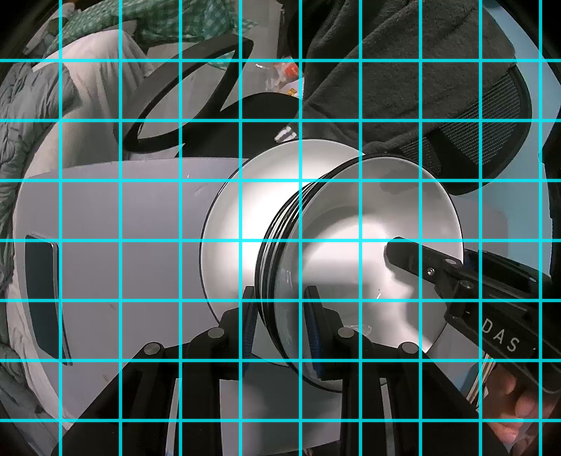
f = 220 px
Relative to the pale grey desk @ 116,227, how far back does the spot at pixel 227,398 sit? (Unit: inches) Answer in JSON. {"estimate_in": 0.9}
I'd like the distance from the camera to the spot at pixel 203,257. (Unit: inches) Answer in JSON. {"estimate_in": 4.7}
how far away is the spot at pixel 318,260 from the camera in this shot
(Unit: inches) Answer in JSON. {"estimate_in": 4.8}
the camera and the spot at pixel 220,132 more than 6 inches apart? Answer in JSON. {"estimate": true}
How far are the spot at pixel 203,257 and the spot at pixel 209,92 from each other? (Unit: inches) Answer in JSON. {"estimate_in": 38.7}
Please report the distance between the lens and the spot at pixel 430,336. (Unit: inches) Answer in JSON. {"estimate_in": 4.0}
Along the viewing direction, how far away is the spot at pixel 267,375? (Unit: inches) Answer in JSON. {"estimate_in": 6.9}
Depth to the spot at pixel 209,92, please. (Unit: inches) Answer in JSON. {"estimate_in": 30.8}
